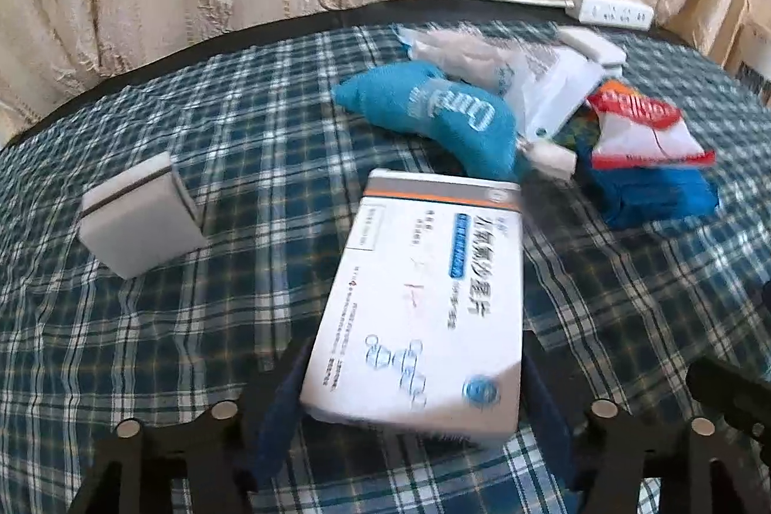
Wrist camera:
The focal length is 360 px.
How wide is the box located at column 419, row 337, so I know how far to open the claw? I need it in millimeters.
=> 60 mm
